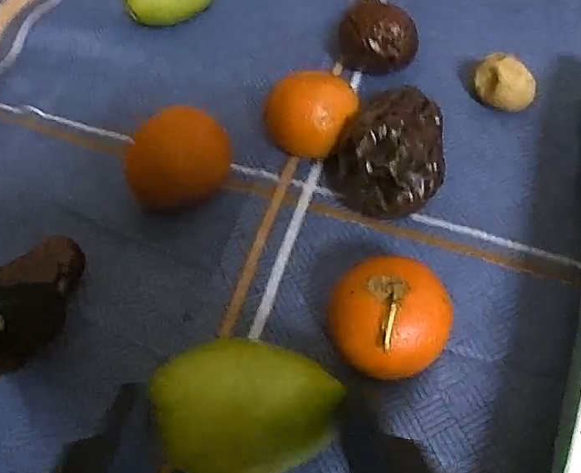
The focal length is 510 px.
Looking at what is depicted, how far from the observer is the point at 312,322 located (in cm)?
16.3

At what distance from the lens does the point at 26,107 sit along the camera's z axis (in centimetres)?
23.1

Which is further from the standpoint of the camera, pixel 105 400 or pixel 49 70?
pixel 49 70

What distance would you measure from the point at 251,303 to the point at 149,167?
5.8 centimetres

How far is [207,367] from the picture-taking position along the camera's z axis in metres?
0.123

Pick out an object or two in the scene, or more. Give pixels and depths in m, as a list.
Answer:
- small tan fruit [504, 81]: 0.186 m
- green pear-shaped fruit [242, 406]: 0.117 m

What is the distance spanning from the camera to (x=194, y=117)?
17.2cm

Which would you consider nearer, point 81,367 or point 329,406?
point 329,406

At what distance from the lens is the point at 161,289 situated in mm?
173

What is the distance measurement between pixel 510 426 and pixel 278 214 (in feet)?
0.354

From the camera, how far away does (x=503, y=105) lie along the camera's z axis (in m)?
0.193

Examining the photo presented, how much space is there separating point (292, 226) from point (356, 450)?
94 millimetres

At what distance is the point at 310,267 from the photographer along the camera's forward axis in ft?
0.567

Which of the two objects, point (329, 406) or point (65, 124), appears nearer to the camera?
point (329, 406)

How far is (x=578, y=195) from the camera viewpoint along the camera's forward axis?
176 millimetres

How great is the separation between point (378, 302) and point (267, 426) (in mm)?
44

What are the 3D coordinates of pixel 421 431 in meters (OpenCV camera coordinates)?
(0.040, 0.058, 0.142)

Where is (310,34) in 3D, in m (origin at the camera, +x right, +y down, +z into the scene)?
(0.011, -0.097, 0.232)
